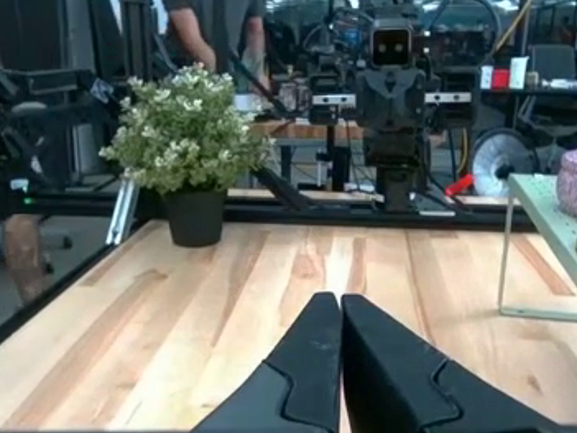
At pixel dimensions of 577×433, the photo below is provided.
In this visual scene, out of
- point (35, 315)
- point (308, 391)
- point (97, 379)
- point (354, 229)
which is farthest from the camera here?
point (354, 229)

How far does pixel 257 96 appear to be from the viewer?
2.096 m

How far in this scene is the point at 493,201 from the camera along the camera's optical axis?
851mm

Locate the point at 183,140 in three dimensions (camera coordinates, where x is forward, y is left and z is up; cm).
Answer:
(60.3, 11.7, 8.4)

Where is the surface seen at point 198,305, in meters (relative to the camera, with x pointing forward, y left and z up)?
(0.536, 0.090, -0.089)

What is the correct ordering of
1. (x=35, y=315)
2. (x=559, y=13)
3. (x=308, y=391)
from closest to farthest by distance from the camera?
(x=308, y=391), (x=35, y=315), (x=559, y=13)

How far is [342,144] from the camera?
1792 millimetres

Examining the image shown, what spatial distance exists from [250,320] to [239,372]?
0.279 feet

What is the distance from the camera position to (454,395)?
65 mm

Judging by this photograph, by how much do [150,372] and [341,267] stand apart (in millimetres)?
274

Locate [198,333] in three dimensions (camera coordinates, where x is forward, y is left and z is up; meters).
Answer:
(0.482, 0.081, -0.105)

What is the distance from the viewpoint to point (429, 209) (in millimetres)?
771

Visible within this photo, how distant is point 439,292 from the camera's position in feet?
1.845

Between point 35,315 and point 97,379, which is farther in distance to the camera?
point 35,315

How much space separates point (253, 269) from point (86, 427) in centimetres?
29.1

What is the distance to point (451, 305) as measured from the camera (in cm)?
53.3

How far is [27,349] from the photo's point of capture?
45.5cm

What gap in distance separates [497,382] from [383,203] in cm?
40.4

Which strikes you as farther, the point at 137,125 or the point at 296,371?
the point at 137,125

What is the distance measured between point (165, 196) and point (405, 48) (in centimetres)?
33.3

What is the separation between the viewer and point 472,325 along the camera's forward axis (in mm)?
496

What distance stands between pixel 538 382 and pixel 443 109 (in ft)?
1.009

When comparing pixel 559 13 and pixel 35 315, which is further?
pixel 559 13
